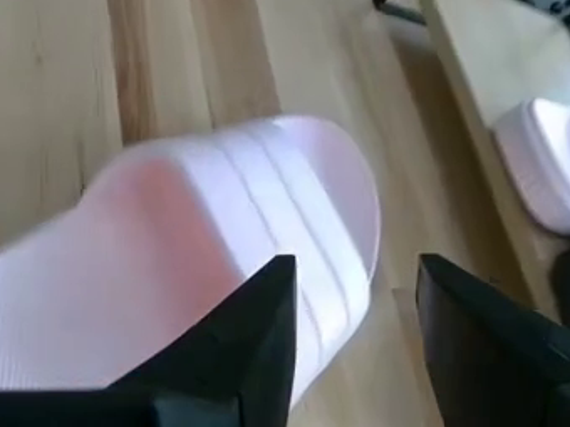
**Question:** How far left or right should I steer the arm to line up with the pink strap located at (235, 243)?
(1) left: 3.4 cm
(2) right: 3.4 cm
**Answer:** 1

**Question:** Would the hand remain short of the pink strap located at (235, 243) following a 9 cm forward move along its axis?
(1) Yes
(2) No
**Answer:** 2

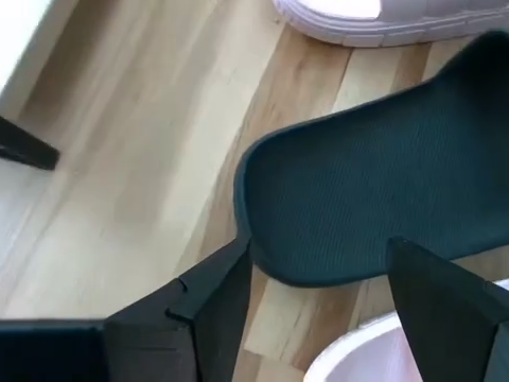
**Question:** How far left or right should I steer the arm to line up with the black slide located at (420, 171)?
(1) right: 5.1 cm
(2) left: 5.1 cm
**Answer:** 1

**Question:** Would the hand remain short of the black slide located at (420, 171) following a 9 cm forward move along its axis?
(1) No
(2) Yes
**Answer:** 1

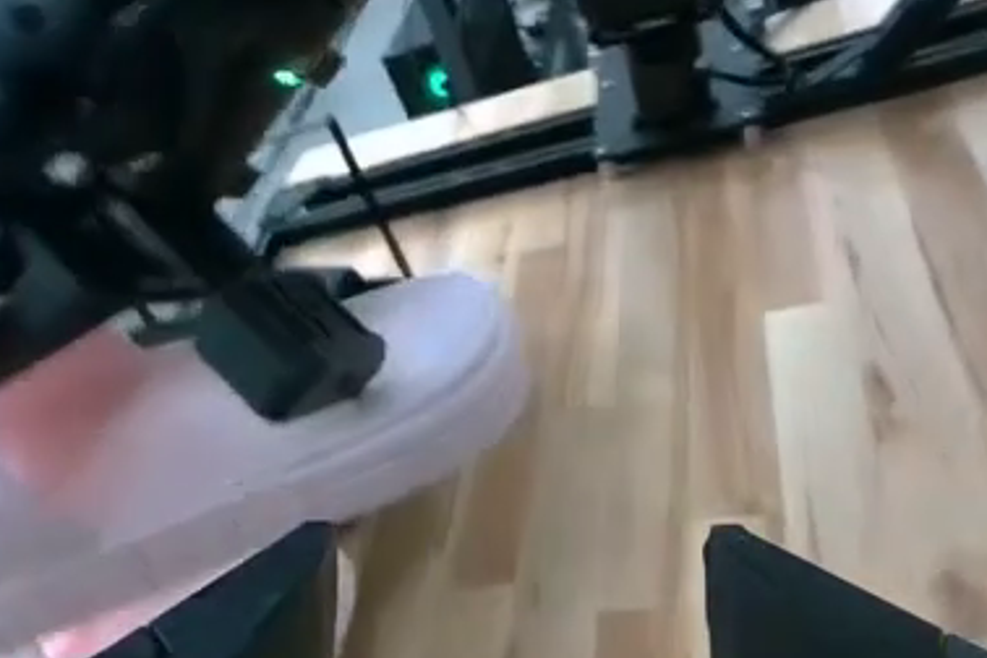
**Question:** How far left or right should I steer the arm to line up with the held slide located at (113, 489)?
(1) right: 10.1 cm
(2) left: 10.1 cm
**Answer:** 2

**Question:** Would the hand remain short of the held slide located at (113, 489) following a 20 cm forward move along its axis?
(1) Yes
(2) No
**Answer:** 2

